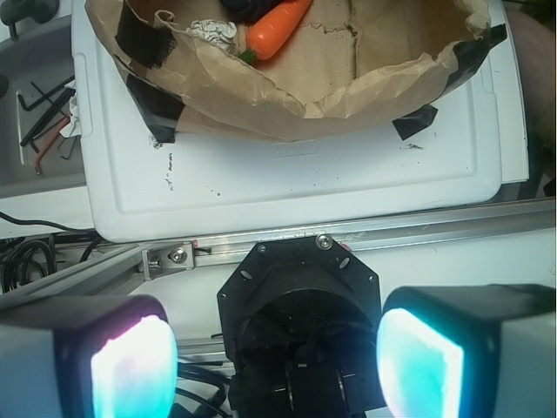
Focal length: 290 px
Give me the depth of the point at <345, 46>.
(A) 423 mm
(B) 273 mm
(B) 273 mm

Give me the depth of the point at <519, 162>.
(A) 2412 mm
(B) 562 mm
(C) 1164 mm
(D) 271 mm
(D) 271 mm

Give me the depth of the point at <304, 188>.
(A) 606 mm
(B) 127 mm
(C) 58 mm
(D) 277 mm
(D) 277 mm

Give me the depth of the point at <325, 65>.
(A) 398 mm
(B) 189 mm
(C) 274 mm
(C) 274 mm

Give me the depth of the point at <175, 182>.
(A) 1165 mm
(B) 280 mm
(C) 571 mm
(B) 280 mm

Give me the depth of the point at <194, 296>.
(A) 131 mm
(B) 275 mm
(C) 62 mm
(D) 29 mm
(B) 275 mm

